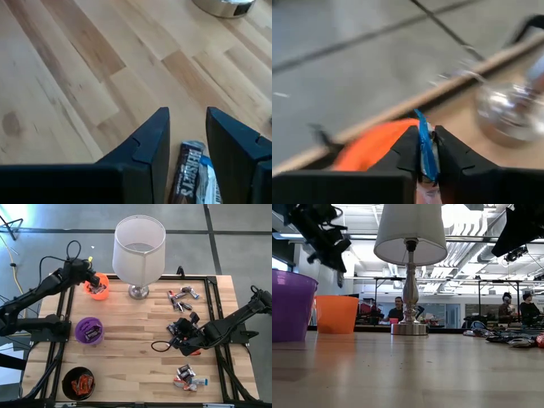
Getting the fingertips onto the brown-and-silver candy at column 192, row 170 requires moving 1 inch to the right, 5 inches down and 4 inches forward.
